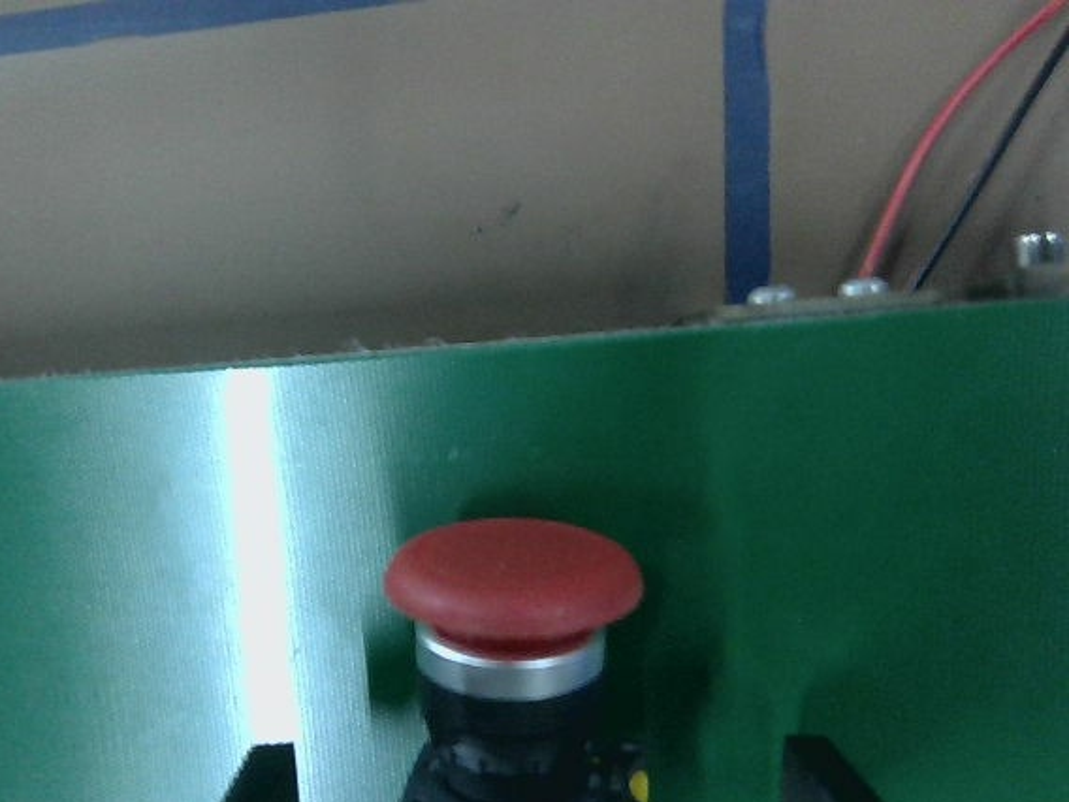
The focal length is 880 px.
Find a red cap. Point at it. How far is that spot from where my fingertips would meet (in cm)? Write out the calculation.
Where the fingertips would meet: at (535, 767), depth ≈ 16.0 cm
Red cap: at (512, 575), depth ≈ 13.5 cm
Forward = object depth − fingertip depth = 13.5 − 16.0 = -2.5 cm
Right of the fingertips ≈ -0.5 cm
Down from the fingertips ≈ -3.9 cm
Straight-line distance = √(forward² + right² + down²) = √((-2.5)² + (-0.5)² + (-3.9)²) = 4.7 cm
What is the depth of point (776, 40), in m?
0.200
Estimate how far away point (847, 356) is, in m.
0.141
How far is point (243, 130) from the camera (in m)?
0.223
